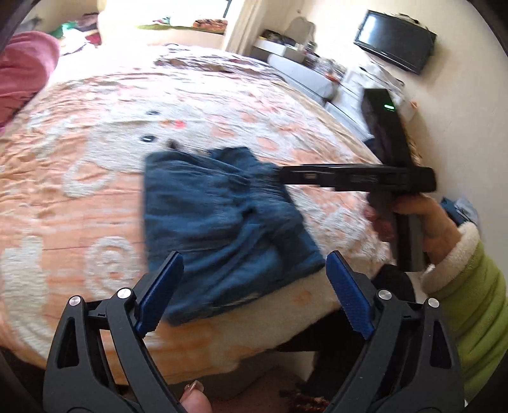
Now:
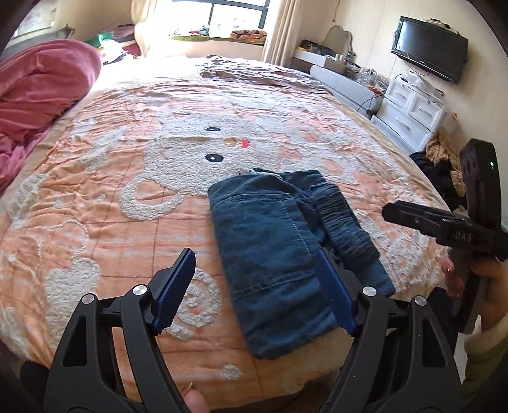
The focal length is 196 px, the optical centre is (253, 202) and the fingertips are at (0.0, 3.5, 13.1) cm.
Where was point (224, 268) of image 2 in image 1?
[145, 236]
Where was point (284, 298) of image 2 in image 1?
[192, 266]
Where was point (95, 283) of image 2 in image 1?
[38, 257]
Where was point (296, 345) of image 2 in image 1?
[207, 313]
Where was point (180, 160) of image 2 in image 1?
[117, 142]
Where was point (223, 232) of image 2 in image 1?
[146, 204]
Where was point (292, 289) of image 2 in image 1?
[199, 255]
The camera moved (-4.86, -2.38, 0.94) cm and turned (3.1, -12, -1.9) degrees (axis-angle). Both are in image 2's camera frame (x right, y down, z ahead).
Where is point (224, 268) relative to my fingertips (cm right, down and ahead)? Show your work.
Same point in image 1: (145, 236)
Lens distortion: too large to triangulate
Depth by eye ≈ 17.1 cm
Right of the camera ≈ -2.6 cm
Down from the camera ≈ 6.0 cm
Offset = (right, down, depth) - fingertips = (-2.6, 6.0, 17.1) - (0.0, 3.5, 13.1) = (-2.6, 2.5, 4.0) cm
Is that point where the fingertips would close? no
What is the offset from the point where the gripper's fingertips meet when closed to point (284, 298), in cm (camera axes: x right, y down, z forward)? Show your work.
Same point in image 1: (192, 266)
Lens distortion: too large to triangulate
Depth by eye ≈ 14.8 cm
Right of the camera ≈ 2.6 cm
Down from the camera ≈ 8.0 cm
Offset = (right, down, depth) - fingertips = (2.6, 8.0, 14.8) - (0.0, 3.5, 13.1) = (2.6, 4.5, 1.7) cm
Is that point where the fingertips would close? no
